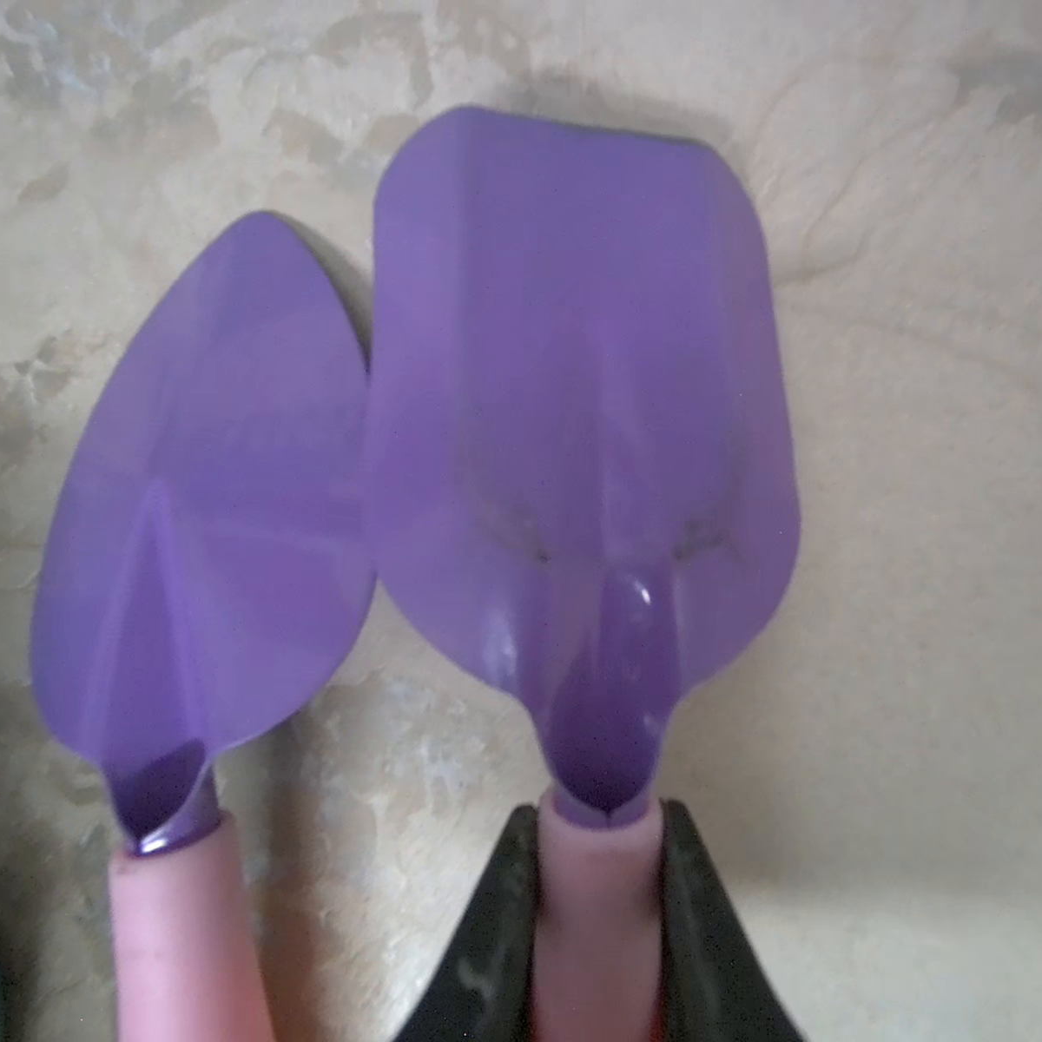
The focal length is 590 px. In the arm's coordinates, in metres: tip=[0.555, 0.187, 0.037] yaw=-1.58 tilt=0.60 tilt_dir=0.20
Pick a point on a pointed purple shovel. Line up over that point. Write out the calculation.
Pointed purple shovel: at (204, 577)
Spot straight below the gripper: (601, 850)
Offset right in the picture ~ -0.065 m
Offset up in the picture ~ 0.041 m
Picture right, in the arm's axes = (cos(yaw), sin(yaw)) = (cos(-1.58), sin(-1.58)) = (-0.009, -1.000)
Picture up, in the arm's axes = (-sin(yaw), cos(yaw)) = (1.000, -0.009)
Move = offset right * picture right + offset up * picture up = -0.065 * (-0.009, -1.000) + 0.041 * (1.000, -0.009) = (0.042, 0.065) m
Target = tip + move = (0.555, 0.187) + (0.042, 0.065) = (0.597, 0.252) m
Length of the move = sqrt(0.042**2 + 0.065**2) = 0.077 m
Lined up before moving (within 0.02 m)? 0.077 >= 0.02, so no
